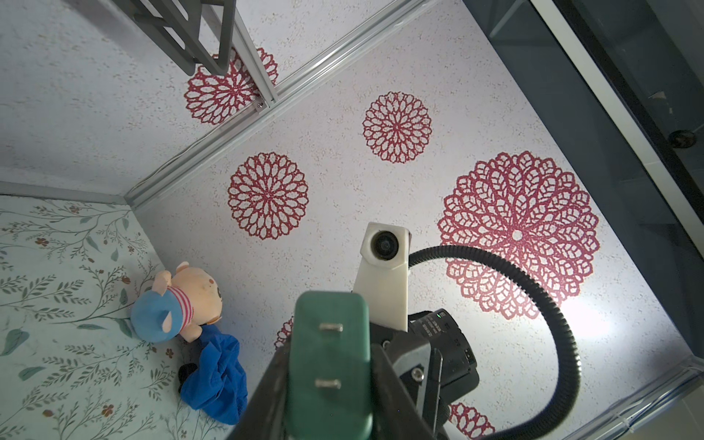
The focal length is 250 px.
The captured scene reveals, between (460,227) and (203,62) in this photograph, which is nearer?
(203,62)

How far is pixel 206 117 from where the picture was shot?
543 millimetres

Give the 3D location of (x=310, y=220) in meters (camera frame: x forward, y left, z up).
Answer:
(0.623, 0.062, -0.006)

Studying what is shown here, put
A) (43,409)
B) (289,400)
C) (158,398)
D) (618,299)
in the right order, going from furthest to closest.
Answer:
(618,299) → (158,398) → (43,409) → (289,400)

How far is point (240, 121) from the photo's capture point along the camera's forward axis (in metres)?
0.61

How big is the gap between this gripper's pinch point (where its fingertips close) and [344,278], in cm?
52.8

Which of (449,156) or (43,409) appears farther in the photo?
(449,156)

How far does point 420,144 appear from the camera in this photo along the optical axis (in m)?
0.62

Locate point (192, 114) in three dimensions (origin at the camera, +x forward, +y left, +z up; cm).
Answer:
(50.7, 29.2, 20.0)

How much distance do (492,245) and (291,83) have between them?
0.62m

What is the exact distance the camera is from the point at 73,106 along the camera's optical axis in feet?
1.15

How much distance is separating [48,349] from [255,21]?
1.737 ft

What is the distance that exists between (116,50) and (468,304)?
79.4 cm

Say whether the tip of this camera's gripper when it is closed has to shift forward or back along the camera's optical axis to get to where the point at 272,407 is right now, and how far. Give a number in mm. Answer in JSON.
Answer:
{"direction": "back", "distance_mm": 32}

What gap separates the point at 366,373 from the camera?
0.249ft

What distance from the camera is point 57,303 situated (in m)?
0.34

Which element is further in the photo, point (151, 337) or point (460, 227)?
point (460, 227)

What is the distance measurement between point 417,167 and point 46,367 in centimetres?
70.6

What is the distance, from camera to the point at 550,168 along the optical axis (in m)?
0.61

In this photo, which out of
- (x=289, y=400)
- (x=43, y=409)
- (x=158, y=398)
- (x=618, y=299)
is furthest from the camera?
(x=618, y=299)

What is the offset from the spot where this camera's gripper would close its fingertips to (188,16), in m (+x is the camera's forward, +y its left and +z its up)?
(0.201, 0.176, 0.278)

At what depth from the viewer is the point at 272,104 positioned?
1.997 ft

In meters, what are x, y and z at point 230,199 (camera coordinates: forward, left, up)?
(0.627, 0.265, 0.044)

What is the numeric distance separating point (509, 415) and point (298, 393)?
0.79 meters

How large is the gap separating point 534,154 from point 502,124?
0.11 meters

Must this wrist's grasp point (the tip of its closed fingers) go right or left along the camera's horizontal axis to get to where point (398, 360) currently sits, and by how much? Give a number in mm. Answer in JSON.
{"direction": "right", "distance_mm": 37}

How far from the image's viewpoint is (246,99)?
58.1 centimetres
